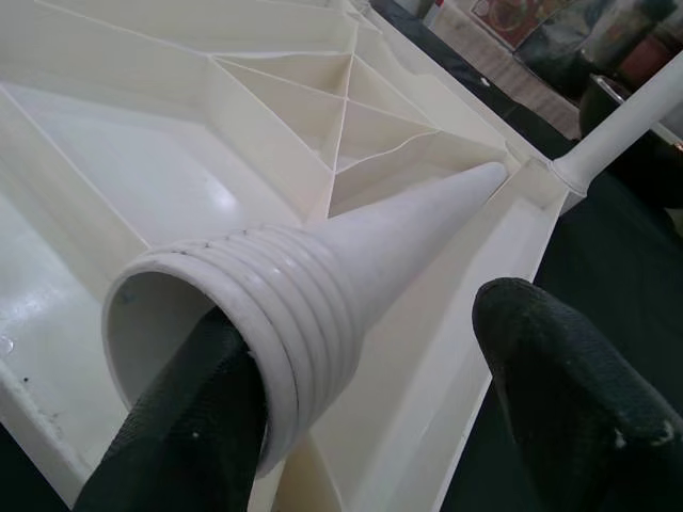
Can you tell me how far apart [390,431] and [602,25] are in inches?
41.75

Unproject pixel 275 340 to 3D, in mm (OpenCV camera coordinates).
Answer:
(-10, 14, 66)

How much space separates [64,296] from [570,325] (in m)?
0.127

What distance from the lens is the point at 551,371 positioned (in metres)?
0.068

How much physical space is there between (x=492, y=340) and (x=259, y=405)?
48 millimetres

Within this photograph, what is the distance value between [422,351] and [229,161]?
12.3cm

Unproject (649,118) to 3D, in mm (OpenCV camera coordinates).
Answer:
(265, -110, 370)

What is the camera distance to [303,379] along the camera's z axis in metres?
0.070

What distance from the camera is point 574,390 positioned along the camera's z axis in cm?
6.3

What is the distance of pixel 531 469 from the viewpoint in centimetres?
7.2

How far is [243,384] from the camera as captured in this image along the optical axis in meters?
0.063

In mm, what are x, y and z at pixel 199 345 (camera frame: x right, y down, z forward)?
(-20, 14, 62)

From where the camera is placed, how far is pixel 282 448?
72 mm

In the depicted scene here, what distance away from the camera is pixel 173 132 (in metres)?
0.194

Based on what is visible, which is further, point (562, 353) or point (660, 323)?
point (660, 323)

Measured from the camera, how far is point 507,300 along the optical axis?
3.41 inches

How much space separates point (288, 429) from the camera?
0.070m

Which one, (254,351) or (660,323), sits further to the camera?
(660,323)

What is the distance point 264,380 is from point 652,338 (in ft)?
1.426
